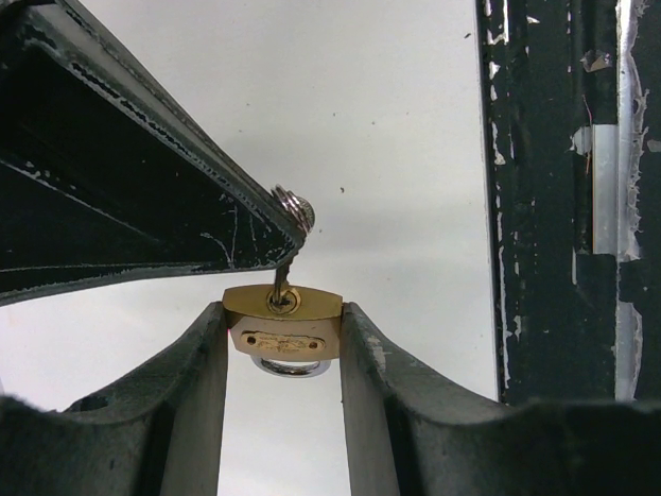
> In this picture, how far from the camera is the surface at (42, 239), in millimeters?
95 millimeters
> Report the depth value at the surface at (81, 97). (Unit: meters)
0.079 meters
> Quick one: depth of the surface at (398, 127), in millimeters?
295 millimeters
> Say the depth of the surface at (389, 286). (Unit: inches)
12.9 inches
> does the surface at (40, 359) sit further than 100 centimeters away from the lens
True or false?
false
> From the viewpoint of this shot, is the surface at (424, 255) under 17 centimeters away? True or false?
false
